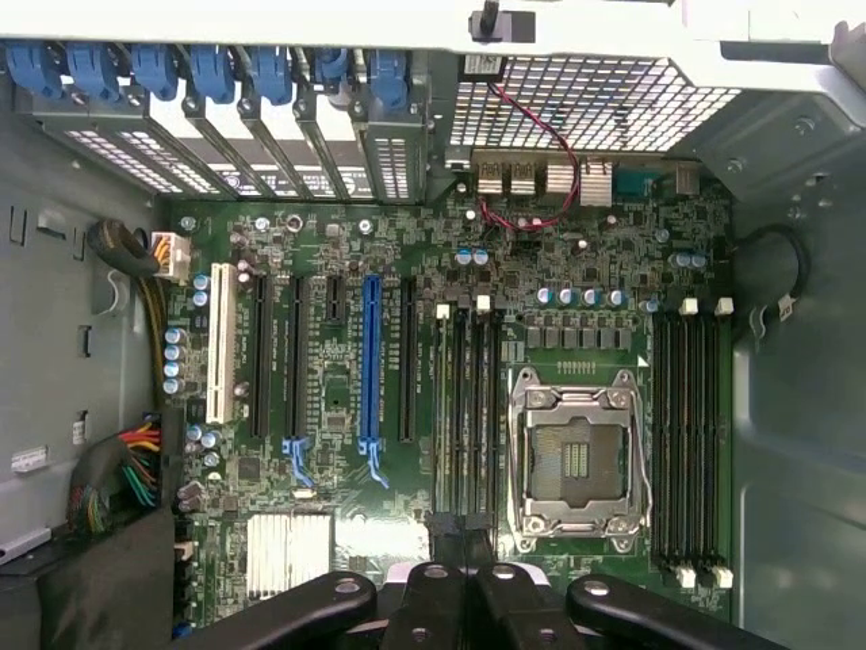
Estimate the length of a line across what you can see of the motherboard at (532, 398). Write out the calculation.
Physical size ~ 31.4 cm
Edges: (176, 402), (730, 396)
Apparent size = sqrt((730 - 176)**2 + (402 - 396)**2) = 554 px
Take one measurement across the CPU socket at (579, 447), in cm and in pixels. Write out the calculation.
Physical size ~ 8.3 cm
Edges: (579, 386), (579, 536)
Apparent size = 536 - 386 = 150 px
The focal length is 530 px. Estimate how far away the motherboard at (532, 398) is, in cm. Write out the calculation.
Distance from the camera = focal length * physical size / apparent size = 530 * 31.4 / 554 = 30.0 cm
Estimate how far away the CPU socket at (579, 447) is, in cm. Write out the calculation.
Distance from the camera = focal length * physical size / apparent size = 530 * 8.3 / 150 = 29.3 cm
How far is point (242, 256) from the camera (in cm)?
30.1
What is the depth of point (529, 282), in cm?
30.5
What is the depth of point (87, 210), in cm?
23.7
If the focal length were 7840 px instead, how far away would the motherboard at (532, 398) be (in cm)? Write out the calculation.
Distance from the camera = focal length * physical size / apparent size = 7840 * 31.4 / 554 = 444.4 cm
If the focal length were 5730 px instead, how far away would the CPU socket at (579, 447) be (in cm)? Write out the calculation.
Distance from the camera = focal length * physical size / apparent size = 5730 * 8.3 / 150 = 317.1 cm
